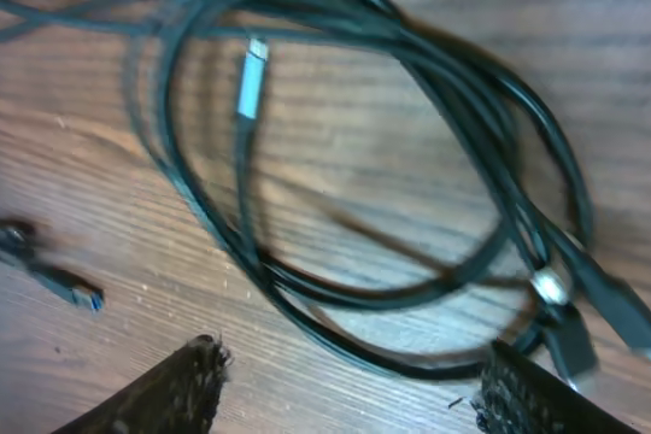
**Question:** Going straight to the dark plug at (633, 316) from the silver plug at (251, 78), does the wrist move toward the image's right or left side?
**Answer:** Right

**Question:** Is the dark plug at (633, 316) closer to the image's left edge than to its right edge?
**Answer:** No

